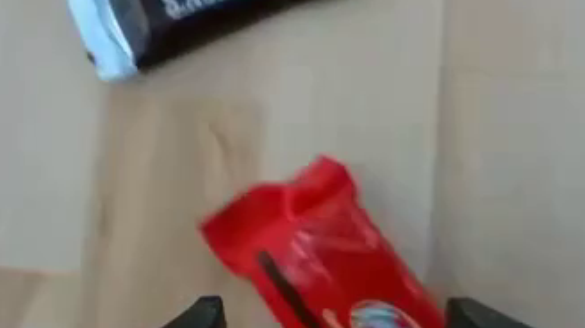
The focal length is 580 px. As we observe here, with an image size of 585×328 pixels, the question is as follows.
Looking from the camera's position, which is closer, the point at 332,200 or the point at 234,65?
the point at 332,200

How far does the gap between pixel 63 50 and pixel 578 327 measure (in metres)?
0.149

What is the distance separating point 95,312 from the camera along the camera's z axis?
0.141 m

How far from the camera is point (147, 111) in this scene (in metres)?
0.152

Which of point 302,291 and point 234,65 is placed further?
point 234,65

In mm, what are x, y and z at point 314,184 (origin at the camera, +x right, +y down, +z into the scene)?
(5, 5, 135)

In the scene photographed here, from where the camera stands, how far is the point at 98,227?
14.6 centimetres

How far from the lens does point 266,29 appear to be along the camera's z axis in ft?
0.510

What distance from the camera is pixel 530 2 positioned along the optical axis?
15.4 cm

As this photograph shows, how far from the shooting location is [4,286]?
5.66 inches

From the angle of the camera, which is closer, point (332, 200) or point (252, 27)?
point (332, 200)

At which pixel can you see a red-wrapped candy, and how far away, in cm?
(352,323), 12.7 cm

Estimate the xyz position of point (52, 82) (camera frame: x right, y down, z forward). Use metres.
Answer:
(-0.064, -0.021, 0.155)

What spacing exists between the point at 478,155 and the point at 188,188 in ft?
0.241

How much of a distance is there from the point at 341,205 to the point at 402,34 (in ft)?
0.166

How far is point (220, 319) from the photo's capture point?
0.094 m

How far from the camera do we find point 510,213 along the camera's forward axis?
0.467ft

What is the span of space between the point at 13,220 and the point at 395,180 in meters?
0.098
